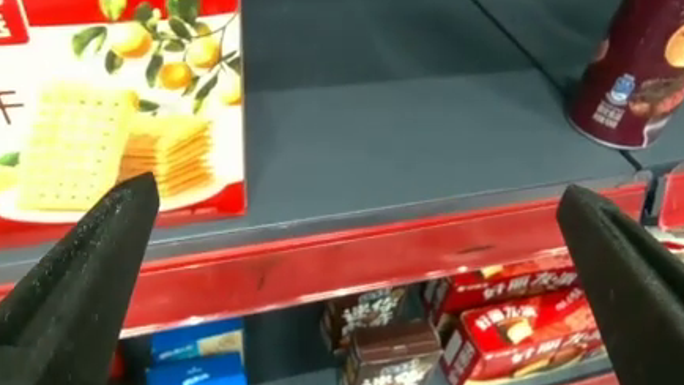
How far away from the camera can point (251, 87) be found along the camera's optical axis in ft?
1.260

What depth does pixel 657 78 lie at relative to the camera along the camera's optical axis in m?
0.355

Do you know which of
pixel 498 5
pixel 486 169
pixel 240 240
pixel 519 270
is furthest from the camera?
pixel 519 270

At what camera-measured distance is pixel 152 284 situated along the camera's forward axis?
283mm

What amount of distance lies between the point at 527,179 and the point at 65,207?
288 millimetres

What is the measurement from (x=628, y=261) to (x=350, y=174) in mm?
246

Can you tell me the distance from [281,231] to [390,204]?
0.071m

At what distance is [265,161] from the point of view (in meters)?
0.339

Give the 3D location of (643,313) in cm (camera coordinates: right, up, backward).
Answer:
(5.5, -2.2, -9.5)

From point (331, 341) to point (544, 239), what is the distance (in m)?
0.384

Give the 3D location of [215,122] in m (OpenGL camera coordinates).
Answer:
(-0.064, 0.035, -0.258)

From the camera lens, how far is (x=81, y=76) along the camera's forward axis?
0.722 feet

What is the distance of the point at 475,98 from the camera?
16.12 inches

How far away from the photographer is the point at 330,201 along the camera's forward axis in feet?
1.058

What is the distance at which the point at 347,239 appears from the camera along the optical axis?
1.034 ft

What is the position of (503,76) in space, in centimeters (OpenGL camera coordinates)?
(13.2, 9.4, -43.6)

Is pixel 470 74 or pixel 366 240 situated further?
pixel 470 74

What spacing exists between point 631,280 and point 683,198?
35.9cm

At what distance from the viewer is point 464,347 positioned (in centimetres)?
64.1

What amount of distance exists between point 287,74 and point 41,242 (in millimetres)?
211

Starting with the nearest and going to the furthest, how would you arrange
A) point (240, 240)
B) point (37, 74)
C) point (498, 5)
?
1. point (37, 74)
2. point (240, 240)
3. point (498, 5)

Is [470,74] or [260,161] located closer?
[260,161]

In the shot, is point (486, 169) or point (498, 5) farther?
point (498, 5)
